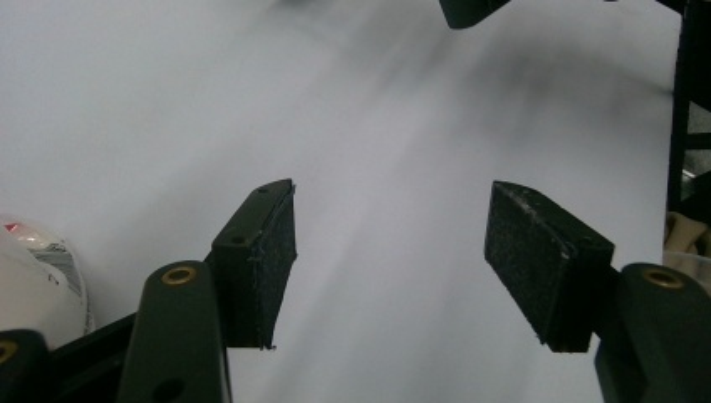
Looking at point 503,49 and point 213,214, the one further back is point 503,49.
Point 445,338 lies at roughly 7 inches from the camera.
Weighing point 254,96 against point 515,360 for camera distance, the nearer is point 515,360.
The estimated depth of point 165,59 from the camera is 9 inches.
The distance from the camera to point 332,202 comes out to 8 inches.
